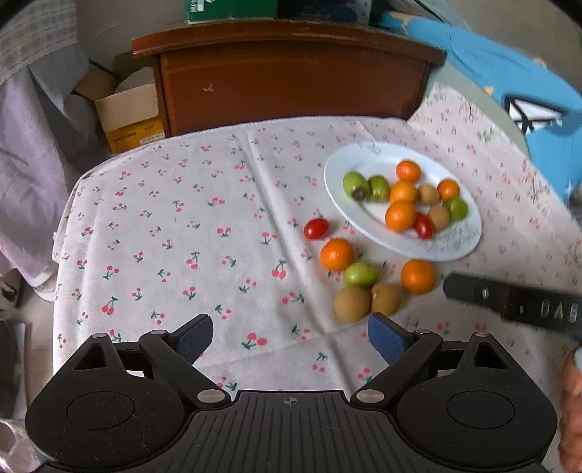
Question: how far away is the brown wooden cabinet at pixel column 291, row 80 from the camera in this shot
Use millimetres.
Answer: 340mm.

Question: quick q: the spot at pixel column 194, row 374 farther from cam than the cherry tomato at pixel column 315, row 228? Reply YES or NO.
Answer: NO.

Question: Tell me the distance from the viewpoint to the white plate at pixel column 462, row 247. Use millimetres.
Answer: 247mm.

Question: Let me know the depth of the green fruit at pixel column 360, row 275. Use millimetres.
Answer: 211mm.

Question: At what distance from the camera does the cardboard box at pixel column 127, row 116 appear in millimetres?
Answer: 391mm.

